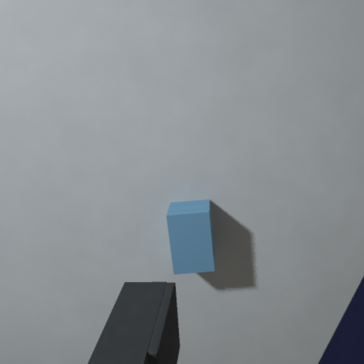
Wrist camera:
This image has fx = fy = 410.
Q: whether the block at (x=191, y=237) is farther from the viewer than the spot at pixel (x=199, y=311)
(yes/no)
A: No.
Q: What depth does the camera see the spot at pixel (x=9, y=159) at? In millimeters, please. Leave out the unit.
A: 442
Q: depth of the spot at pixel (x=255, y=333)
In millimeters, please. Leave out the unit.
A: 482
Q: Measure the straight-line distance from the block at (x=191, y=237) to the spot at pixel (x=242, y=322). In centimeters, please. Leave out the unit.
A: 14.6
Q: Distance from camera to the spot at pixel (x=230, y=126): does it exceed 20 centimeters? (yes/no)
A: Yes.
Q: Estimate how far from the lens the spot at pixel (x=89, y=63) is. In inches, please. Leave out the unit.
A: 16.0
